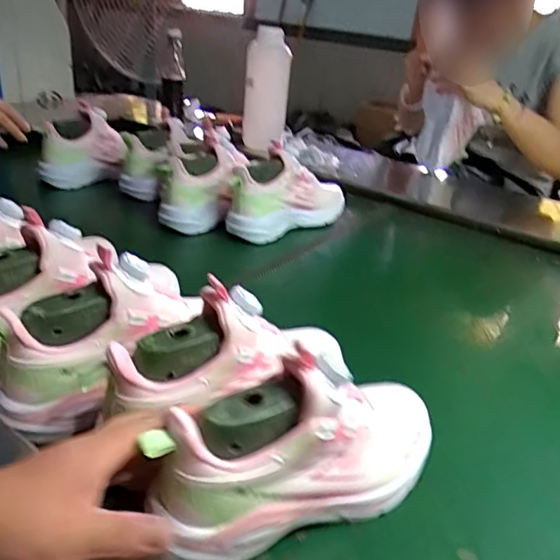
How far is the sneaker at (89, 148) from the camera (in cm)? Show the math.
Opposite edges: (41, 146), (127, 146)
True size across the line of sight ≈ 16.3 cm
Apparent size = 127 - 41 = 86 px
Focal length ≈ 540 px
Depth = focal length * true size / apparent size = 540 * 16.3 / 86 = 102.3 cm
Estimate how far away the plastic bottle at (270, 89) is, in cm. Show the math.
Opposite edges: (271, 26), (262, 155)
True size across the line of sight ≈ 28.6 cm
Apparent size = sqrt((271 - 262)^2 + (155 - 26)^2) = 129 px
Depth = focal length * true size / apparent size = 540 * 28.6 / 129 = 119.7 cm
